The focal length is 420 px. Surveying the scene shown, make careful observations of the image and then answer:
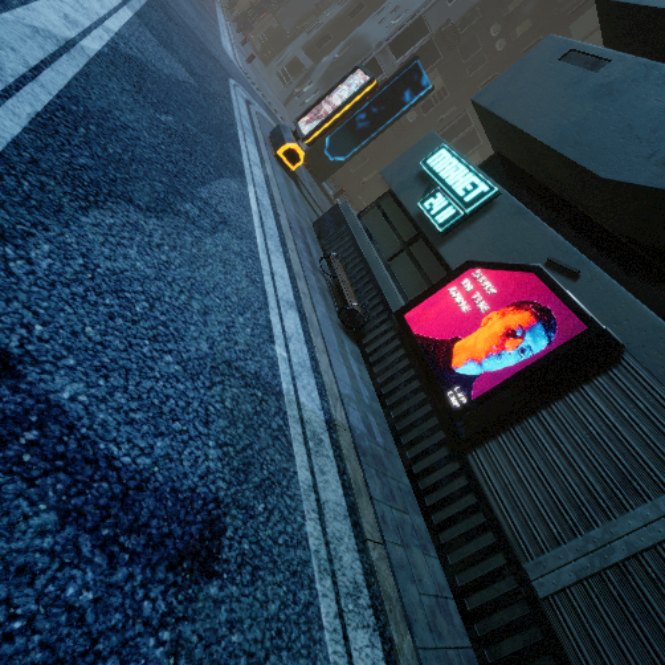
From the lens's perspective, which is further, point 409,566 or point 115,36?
point 115,36

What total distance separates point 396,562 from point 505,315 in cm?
349

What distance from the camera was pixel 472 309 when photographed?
6201 millimetres

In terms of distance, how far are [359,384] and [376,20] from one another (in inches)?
983

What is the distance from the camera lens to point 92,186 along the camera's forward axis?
12.1 ft

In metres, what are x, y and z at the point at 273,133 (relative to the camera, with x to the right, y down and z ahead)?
(-1.73, -5.98, 12.53)

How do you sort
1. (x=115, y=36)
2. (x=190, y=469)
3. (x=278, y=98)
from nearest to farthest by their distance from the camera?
(x=190, y=469), (x=115, y=36), (x=278, y=98)

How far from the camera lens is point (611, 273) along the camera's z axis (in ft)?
21.4

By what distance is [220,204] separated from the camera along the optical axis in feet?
19.6

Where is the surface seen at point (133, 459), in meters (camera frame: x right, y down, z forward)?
(-1.09, 0.69, 2.44)

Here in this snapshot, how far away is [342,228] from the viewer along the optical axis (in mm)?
9343

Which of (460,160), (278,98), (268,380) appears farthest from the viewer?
(278,98)

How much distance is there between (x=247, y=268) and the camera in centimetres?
540

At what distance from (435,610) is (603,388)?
113 inches

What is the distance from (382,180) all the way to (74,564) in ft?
89.2

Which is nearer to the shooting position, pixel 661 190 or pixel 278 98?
pixel 661 190

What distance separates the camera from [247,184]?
775 cm

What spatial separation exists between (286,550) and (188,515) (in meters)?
0.83

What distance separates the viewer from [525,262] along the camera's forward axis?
602 cm

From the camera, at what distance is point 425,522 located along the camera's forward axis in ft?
16.6

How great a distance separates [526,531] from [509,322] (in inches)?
103

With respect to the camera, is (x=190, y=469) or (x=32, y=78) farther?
(x=32, y=78)

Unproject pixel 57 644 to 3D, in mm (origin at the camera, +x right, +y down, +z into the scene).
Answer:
(-1024, 1166, 1710)
